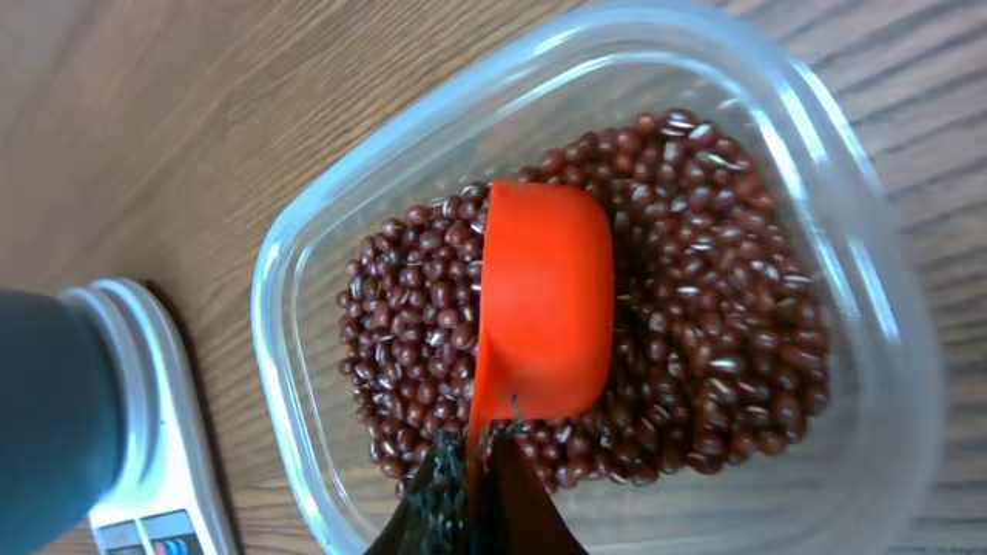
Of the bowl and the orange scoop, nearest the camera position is the orange scoop.
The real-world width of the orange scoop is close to 3cm.
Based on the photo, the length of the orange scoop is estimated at 6cm.
